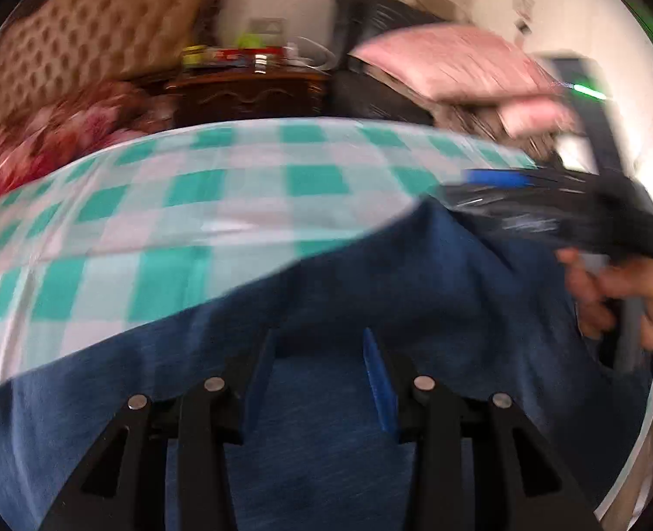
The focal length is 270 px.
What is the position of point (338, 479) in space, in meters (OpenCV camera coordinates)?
(0.006, 0.089, 0.085)

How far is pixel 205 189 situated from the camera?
0.213 m

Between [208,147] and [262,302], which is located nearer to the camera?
[262,302]

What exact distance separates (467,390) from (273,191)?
203 millimetres

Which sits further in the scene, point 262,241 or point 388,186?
point 388,186

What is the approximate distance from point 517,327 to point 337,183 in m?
0.188

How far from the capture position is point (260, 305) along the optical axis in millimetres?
126

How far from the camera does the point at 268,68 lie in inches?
31.13

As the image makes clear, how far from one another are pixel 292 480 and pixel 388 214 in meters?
0.196

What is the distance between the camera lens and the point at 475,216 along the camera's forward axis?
0.176 meters

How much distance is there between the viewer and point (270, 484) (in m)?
0.081

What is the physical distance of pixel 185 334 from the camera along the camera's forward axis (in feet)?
0.365

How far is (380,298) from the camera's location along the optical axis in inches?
5.60

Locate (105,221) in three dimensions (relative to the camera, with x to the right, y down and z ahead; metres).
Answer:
(-0.198, -0.041, 0.178)

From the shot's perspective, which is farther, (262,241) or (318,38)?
(318,38)

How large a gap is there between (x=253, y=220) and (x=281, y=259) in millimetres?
45

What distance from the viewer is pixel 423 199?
0.192 metres
